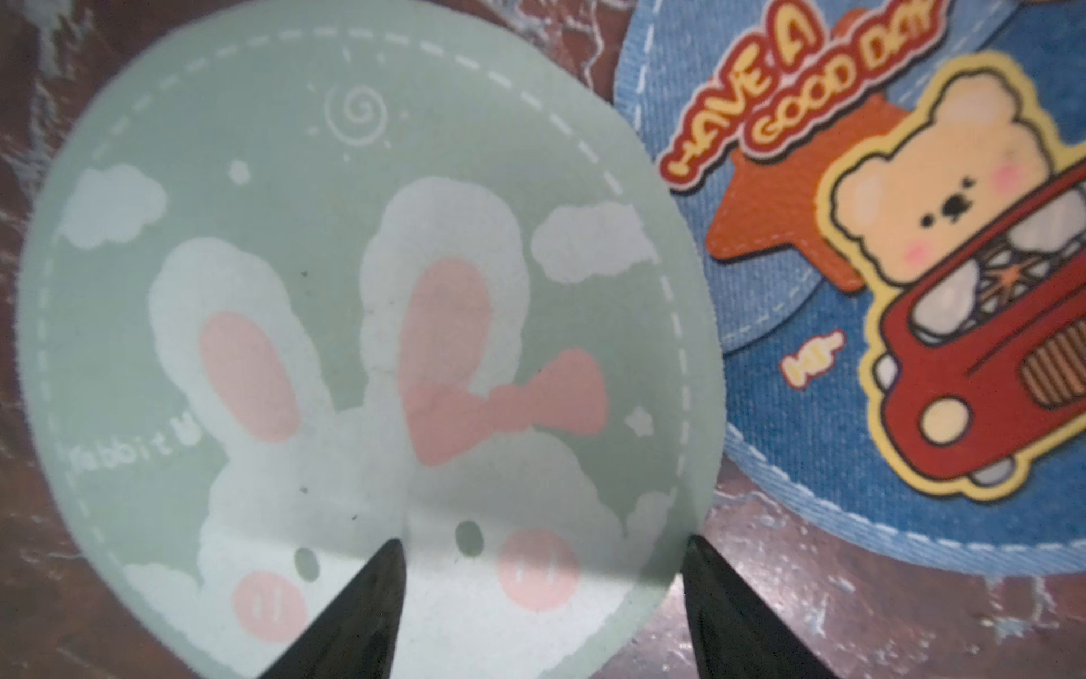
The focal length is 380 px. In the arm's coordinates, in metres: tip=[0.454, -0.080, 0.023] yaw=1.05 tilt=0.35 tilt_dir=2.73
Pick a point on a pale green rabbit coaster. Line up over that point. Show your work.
Pale green rabbit coaster: at (367, 326)
Spot straight below the gripper: (542, 546)
Error right in the picture: about -0.042 m
Error up in the picture: about 0.053 m
Picture right, in the arm's axes = (cos(yaw), sin(yaw)) = (cos(1.05), sin(1.05)) = (0.498, 0.867)
Picture up, in the arm's axes = (-sin(yaw), cos(yaw)) = (-0.867, 0.498)
Move = error right * picture right + error up * picture up = -0.042 * (0.498, 0.867) + 0.053 * (-0.867, 0.498) = (-0.067, -0.010) m
Target = tip + move = (0.454, -0.080) + (-0.067, -0.010) = (0.387, -0.090) m
Length of the move = sqrt((-0.067)^2 + (-0.010)^2) = 0.068 m
Lined up already (within 0.02 m)? 0.068 >= 0.02, so no
